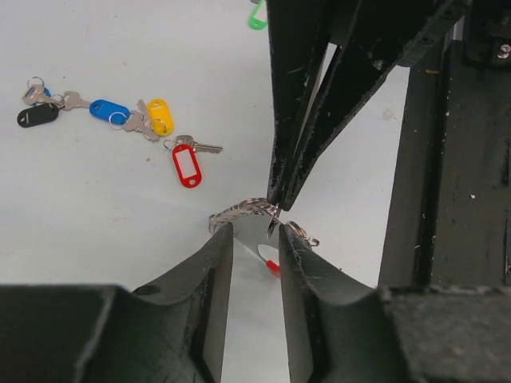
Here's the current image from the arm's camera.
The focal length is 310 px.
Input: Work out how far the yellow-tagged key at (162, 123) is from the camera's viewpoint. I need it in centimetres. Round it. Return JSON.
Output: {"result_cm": 33}
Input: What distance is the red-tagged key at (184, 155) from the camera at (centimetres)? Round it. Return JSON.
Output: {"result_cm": 32}
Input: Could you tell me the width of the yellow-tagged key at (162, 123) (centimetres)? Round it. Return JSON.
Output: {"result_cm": 2}
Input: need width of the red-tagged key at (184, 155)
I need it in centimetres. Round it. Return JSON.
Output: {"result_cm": 2}
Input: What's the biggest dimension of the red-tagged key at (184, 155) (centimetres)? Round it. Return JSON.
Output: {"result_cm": 5}
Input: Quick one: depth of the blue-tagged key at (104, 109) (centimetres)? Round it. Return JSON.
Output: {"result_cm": 34}
